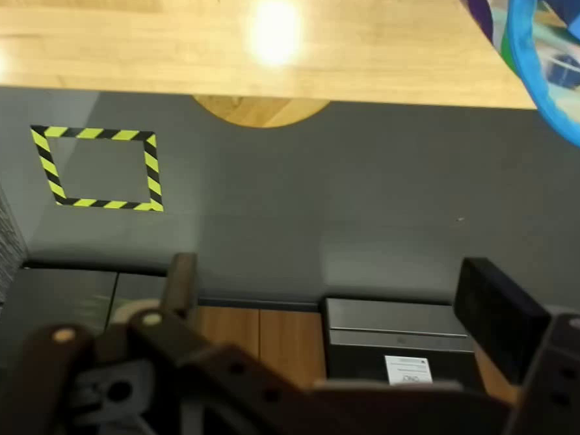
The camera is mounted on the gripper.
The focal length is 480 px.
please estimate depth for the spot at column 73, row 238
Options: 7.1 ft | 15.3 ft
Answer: 7.1 ft
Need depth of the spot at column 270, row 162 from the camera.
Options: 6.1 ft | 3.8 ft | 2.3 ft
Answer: 6.1 ft
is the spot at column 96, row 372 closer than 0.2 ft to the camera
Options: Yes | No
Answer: No
